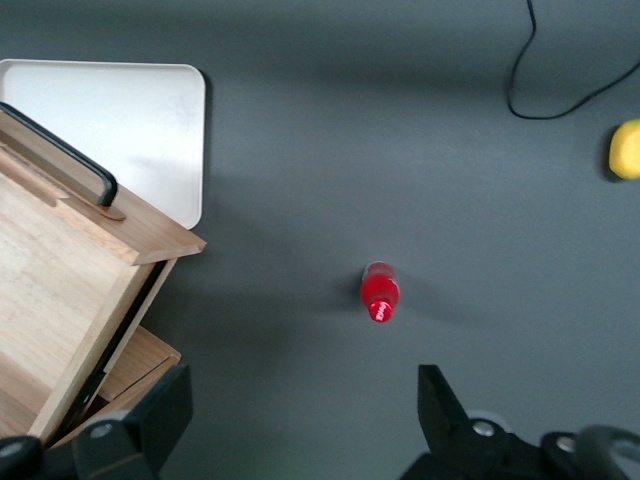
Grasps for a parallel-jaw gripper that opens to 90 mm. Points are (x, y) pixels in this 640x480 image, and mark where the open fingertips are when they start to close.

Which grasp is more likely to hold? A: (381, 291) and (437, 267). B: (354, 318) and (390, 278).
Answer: B

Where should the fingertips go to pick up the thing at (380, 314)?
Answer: [[359, 300], [400, 304]]

